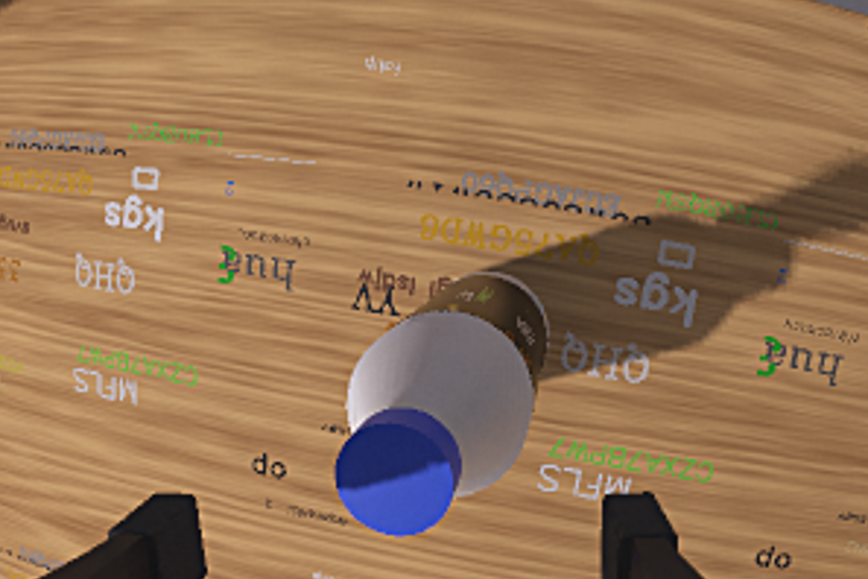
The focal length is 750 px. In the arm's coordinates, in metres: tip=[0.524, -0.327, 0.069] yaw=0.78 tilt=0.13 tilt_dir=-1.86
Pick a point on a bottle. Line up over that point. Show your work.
Bottle: pixel (448, 387)
Going straight down, the gripper lands at: (424, 483)
Offset right in the picture ≈ 0.001 m
Offset up in the picture ≈ 0.017 m
Picture right, in the arm's axes = (cos(yaw), sin(yaw)) = (cos(0.78), sin(0.78)) = (0.711, 0.703)
Picture up, in the arm's axes = (-sin(yaw), cos(yaw)) = (-0.703, 0.711)
Move = offset right · picture right + offset up · picture up = 0.001 · (0.711, 0.703) + 0.017 · (-0.703, 0.711) = (-0.011, 0.013) m
New position = tip + move = (0.524, -0.327) + (-0.011, 0.013) = (0.513, -0.314) m
Distance to move = √((-0.011)² + 0.013²) = 0.017 m
Lined up to begin with (within 0.02 m)? 0.017 < 0.02, so yes
